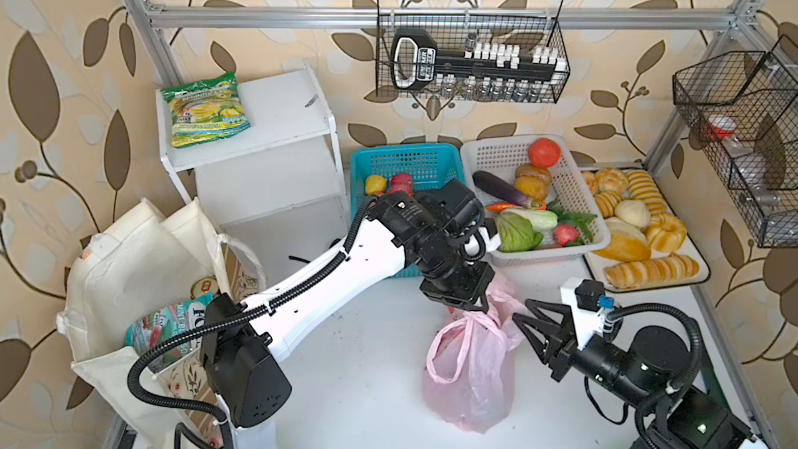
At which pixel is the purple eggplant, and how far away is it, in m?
(510, 194), 1.109 m
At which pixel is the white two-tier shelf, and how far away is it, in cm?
(240, 147), 80.4 cm
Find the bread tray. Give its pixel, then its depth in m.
(650, 246), 1.032 m
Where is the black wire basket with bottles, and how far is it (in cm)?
(430, 48), 82.7 cm
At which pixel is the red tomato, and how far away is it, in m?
(543, 152), 1.112 m
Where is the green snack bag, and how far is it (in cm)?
(205, 110), 80.7 cm
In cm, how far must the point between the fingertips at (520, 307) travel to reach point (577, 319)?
10.9
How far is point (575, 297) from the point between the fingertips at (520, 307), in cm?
11.7
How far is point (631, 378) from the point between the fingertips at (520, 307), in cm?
17.9
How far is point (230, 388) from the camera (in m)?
0.463
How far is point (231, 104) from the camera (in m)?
0.825
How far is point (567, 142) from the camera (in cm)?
115.0
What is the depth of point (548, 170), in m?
1.144
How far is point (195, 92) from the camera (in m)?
0.851
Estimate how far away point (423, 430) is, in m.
0.817
